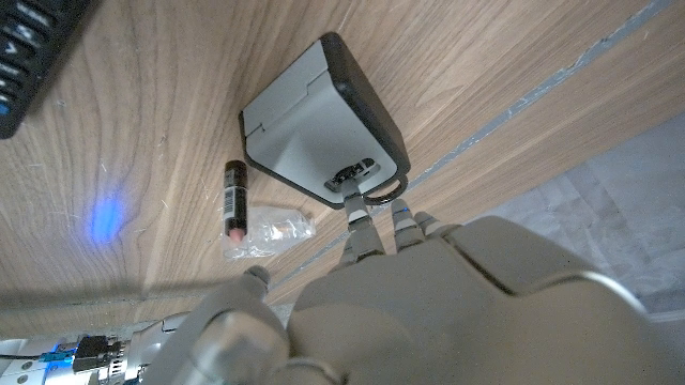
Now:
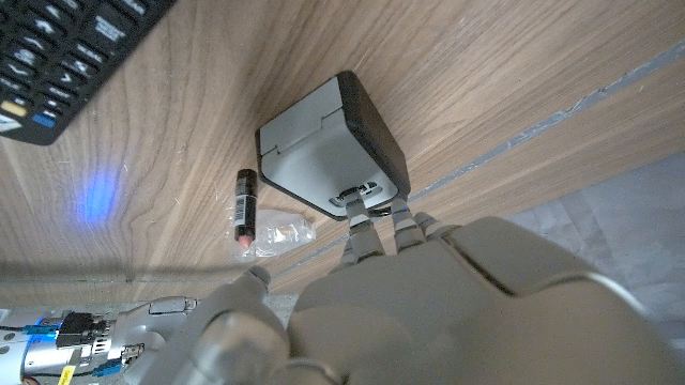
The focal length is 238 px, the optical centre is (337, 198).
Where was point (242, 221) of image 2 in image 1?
[232, 214]
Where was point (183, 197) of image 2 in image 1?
[171, 198]
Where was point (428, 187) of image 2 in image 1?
[429, 169]
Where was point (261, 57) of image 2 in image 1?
[235, 20]
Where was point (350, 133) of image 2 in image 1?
[339, 96]
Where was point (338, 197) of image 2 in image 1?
[334, 180]
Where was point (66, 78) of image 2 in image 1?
[11, 49]
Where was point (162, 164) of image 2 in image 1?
[142, 160]
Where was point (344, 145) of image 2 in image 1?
[333, 113]
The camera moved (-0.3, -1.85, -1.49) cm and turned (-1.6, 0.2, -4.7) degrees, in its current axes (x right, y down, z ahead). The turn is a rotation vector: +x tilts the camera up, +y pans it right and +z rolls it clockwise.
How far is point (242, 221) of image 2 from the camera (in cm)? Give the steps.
Same point in image 1: (232, 214)
Lens distortion: small
With the camera's turn undone = (232, 214) rotated by (1.6, -0.2, 4.7) degrees = (230, 199)
Shift in y = 199 - 221 = -22 px
Pixels from centre = 199 - 198 = 1 px
Depth = (focal length × move down - pixels from centre × move ahead) / shift = (238 × (-1.85) - 1 × (-1.49)) / (-22) = (-440.3 - (-1.49)) / (-22) = -438.81 / (-22) = 19.9 cm
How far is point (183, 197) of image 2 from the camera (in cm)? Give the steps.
Same point in image 1: (171, 198)
Lens distortion: small
With the camera's turn undone = (171, 198) rotated by (1.6, -0.2, 4.7) degrees = (170, 178)
Shift in y = 178 - 197 = -19 px
Pixels from centre = 178 - 198 = -20 px
Depth = (focal length × move down - pixels from centre × move ahead) / shift = (238 × (-1.85) - (-20) × (-1.49)) / (-19) = (-440.3 - 29.8) / (-19) = -470.1 / (-19) = 24.7 cm
